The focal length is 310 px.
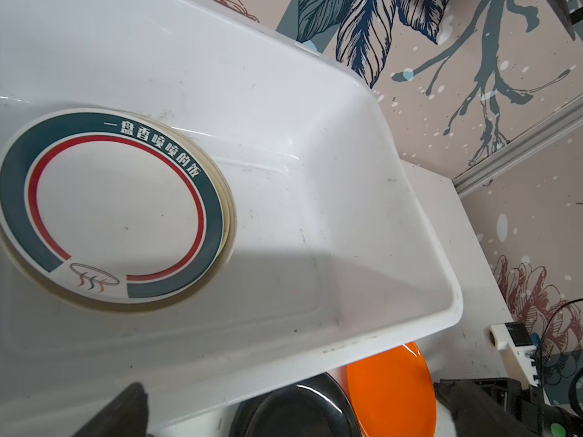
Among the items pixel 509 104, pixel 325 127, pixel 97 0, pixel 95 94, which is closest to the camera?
pixel 97 0

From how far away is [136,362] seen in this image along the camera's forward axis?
263mm

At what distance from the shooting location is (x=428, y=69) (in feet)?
1.821

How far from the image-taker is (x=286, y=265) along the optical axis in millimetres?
392

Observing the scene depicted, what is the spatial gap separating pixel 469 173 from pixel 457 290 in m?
0.640

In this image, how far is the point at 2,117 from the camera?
294mm

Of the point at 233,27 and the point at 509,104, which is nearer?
the point at 233,27

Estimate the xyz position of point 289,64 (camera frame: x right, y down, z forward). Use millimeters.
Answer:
(-2, -167, 361)

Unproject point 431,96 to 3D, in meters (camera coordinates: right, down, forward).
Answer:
(0.275, -0.225, 0.608)

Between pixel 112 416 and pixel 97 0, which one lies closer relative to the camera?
pixel 112 416

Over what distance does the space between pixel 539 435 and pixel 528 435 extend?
381 millimetres

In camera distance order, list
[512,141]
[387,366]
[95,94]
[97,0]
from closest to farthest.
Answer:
[97,0], [95,94], [387,366], [512,141]

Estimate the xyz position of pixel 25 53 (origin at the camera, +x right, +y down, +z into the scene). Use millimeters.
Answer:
(-230, -134, 276)

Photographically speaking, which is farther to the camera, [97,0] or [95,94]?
[95,94]

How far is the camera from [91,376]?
9.56 inches

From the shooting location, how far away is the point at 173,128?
356mm

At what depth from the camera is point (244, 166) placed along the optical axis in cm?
42.9

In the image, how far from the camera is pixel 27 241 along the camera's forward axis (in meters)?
0.226

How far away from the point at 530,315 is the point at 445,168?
0.375 meters

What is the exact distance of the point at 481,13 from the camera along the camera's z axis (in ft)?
1.586

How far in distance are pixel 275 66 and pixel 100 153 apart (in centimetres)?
20.2

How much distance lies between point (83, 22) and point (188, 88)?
0.343ft

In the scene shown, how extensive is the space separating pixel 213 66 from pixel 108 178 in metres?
0.152
